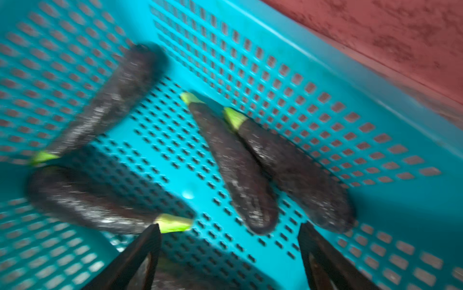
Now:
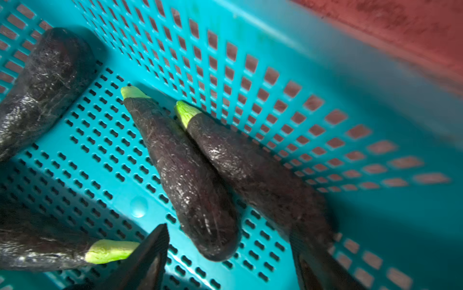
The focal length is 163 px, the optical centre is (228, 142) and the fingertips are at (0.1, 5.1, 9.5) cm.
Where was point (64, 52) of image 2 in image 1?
[143, 63]
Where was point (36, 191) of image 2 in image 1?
[104, 171]
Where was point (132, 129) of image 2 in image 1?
[186, 127]
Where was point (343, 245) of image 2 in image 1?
[360, 229]
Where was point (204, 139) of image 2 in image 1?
[253, 138]
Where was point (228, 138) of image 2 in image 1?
[273, 139]
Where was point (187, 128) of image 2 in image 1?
[238, 129]
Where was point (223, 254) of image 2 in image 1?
[267, 228]
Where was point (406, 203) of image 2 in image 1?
[411, 192]
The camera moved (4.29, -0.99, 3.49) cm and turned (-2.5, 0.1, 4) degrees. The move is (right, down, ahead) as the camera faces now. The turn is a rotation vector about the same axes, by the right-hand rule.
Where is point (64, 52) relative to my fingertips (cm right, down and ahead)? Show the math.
In image 1: (143, 63)
Lens distortion: small
Corrected for the turn = (143, 63) rotated by (2.5, -0.1, -4) degrees = (135, 60)
Parallax in x = 135 - 64 = 71 px
Pixels from centre = 135 - 228 = -93 px
Depth = (focal length · move right - pixels from centre · move ahead) / parallax = (163 · 4.29 - (-93) · 3.49) / 71 = (699.27 - (-324.57)) / 71 = 1023.84 / 71 = 14.4 cm
Right of the camera ≈ -14.6 cm
Down from the camera ≈ -7.4 cm
From the fingertips = (right, down, depth) - fingertips = (-14.6, -7.4, 14.4) - (0.1, 5.1, 9.5) = (-14.7, -12.5, 4.9) cm
Between the fingers? no
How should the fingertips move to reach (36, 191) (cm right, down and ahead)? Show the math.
In image 1: (104, 171)
Lens distortion: small
Corrected for the turn = (104, 171) rotated by (2.5, -0.1, -4) degrees = (107, 172)
Parallax in x = 107 - 36 = 71 px
Pixels from centre = 107 - 228 = -121 px
Depth = (focal length · move right - pixels from centre · move ahead) / parallax = (163 · 4.29 - (-121) · 3.49) / 71 = (699.27 - (-422.29)) / 71 = 1121.56 / 71 = 15.8 cm
Right of the camera ≈ -18.8 cm
Down from the camera ≈ 4.5 cm
From the fingertips = (right, down, depth) - fingertips = (-18.8, 4.5, 15.8) - (0.1, 5.1, 9.5) = (-18.9, -0.6, 6.3) cm
Between the fingers? no
